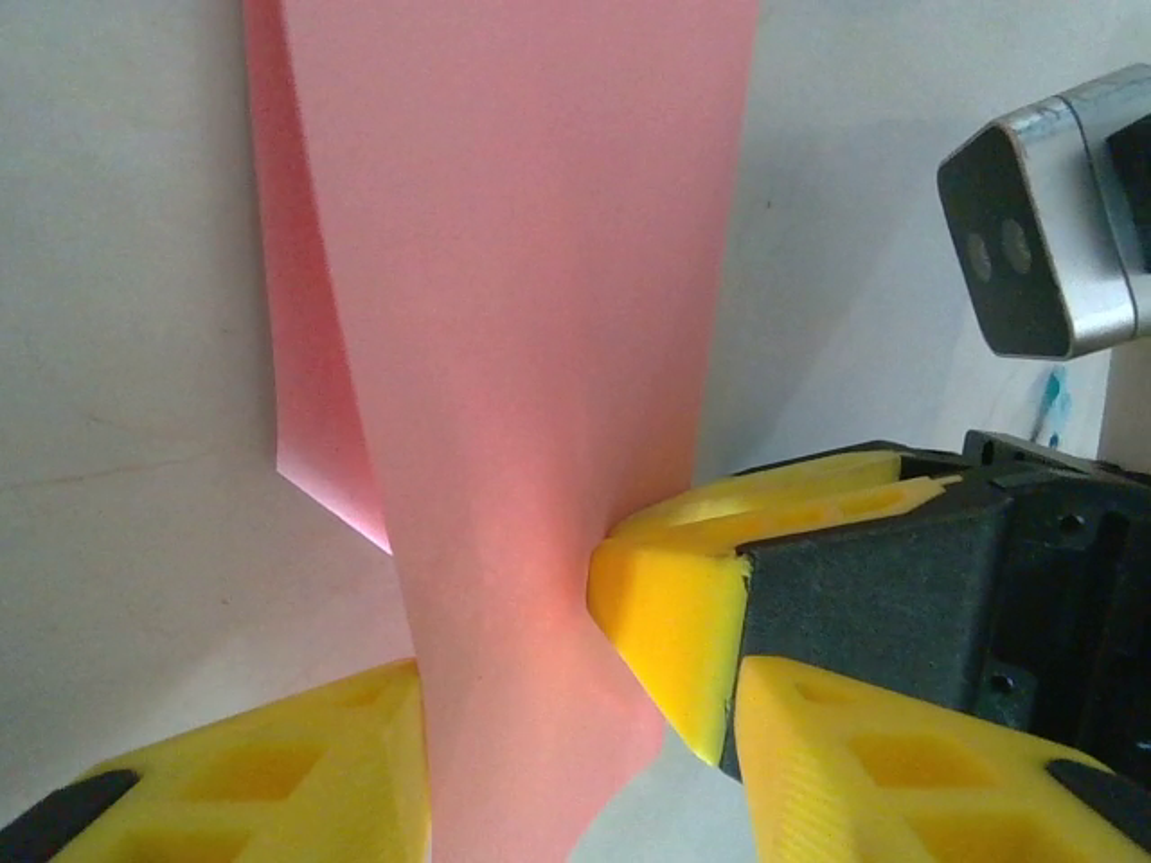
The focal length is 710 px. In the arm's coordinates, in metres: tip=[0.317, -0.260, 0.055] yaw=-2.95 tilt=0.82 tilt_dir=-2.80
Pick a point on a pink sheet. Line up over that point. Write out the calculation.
Pink sheet: at (522, 160)
Going straight down, the gripper lands at: (428, 593)
Gap right in the image: about 0.022 m
Gap up in the image: about 0.068 m
Image right, in the arm's axes = (cos(yaw), sin(yaw)) = (cos(-2.95), sin(-2.95)) = (-0.982, -0.190)
Image up, in the arm's axes = (-sin(yaw), cos(yaw)) = (0.190, -0.982)
Move = gap right * image right + gap up * image up = 0.022 * (-0.982, -0.190) + 0.068 * (0.190, -0.982) = (-0.009, -0.071) m
New position = tip + move = (0.317, -0.260) + (-0.009, -0.071) = (0.308, -0.331) m
Distance to move = sqrt((-0.009)^2 + (-0.071)^2) = 0.072 m
Lined up to begin with (within 0.02 m)? 0.072 >= 0.02, so no
